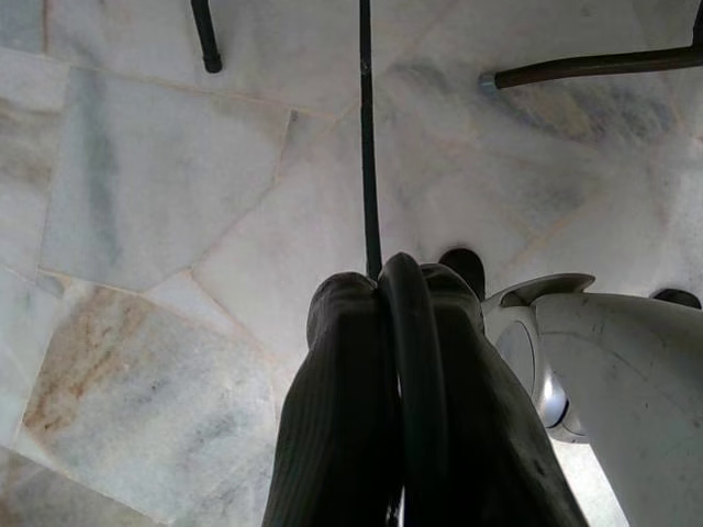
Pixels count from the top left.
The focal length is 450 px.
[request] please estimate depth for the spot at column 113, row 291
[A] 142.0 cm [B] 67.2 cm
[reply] B
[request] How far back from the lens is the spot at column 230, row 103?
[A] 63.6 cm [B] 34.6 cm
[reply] A
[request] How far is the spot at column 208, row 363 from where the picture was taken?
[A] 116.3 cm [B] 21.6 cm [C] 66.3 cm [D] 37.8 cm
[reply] C
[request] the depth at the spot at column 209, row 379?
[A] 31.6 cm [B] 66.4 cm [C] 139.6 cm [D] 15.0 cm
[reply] B
